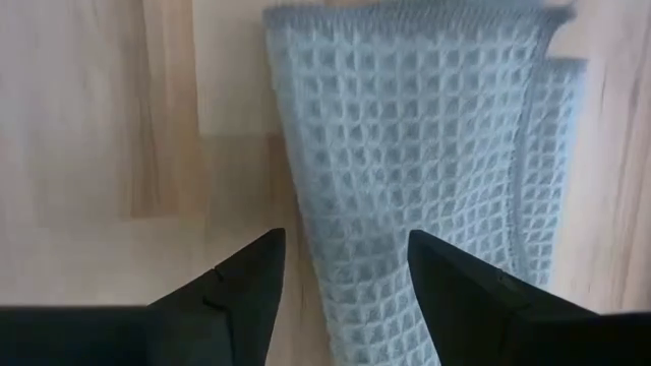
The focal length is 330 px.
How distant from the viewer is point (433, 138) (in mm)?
123

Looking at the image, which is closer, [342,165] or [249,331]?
[249,331]

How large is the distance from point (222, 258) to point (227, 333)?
71 millimetres

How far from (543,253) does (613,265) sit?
0.355ft

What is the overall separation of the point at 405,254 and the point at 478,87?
69mm

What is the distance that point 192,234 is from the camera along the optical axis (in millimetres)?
118

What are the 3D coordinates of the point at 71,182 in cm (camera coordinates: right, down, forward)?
(-7.9, -0.1, 10.2)

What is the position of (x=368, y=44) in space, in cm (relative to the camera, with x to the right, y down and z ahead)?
(1.4, -4.5, 10.6)

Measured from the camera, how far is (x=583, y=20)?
17.0 cm

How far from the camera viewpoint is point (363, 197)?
0.381ft

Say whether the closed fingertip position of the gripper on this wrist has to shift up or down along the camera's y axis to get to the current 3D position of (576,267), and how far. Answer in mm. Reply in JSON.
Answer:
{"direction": "down", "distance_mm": 33}

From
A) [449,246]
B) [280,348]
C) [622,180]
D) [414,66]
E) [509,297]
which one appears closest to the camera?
[509,297]

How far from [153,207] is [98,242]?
0.79 inches

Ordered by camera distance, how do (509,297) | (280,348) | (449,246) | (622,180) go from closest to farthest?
(509,297), (449,246), (280,348), (622,180)

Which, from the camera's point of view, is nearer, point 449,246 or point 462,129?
point 449,246

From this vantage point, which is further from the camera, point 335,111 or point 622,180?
point 622,180

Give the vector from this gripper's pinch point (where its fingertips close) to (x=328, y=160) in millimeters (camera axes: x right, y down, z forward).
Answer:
(-10, -27, 0)

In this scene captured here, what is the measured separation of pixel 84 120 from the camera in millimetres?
101

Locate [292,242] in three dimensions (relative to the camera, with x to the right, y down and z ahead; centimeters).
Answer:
(-1.3, 2.3, 13.1)

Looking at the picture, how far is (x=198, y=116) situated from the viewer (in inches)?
4.43

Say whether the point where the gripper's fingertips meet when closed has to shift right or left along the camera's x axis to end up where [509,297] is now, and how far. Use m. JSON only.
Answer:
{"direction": "right", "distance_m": 0.025}

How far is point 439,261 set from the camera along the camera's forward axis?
0.279ft

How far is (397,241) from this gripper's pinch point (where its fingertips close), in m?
0.02

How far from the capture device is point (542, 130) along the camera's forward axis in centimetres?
14.3

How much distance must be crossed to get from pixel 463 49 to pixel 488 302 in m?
0.09

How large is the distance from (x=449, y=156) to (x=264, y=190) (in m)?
0.07

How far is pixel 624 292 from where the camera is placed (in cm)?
22.8
